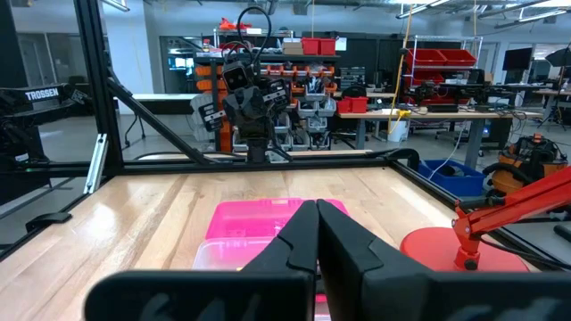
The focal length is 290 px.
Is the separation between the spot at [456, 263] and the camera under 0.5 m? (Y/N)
Y
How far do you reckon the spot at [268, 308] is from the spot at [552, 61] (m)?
6.34
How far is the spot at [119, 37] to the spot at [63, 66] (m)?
0.93
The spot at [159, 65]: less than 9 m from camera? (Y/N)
Y
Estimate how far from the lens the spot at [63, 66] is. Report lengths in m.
4.37
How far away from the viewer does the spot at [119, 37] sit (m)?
4.68
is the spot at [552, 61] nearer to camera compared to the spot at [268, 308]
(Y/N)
N
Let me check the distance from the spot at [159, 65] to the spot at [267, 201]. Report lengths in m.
5.12
